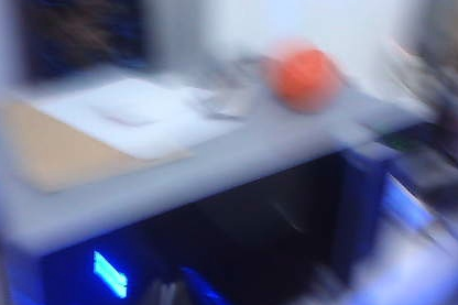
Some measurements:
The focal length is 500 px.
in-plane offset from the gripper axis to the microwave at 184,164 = left by 2.4 cm, then down by 21.1 cm
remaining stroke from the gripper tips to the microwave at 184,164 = 31.2 cm
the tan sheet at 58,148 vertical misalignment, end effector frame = down by 21.3 cm
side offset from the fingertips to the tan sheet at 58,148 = left by 15.1 cm
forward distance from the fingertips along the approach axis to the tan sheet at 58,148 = 34.1 cm
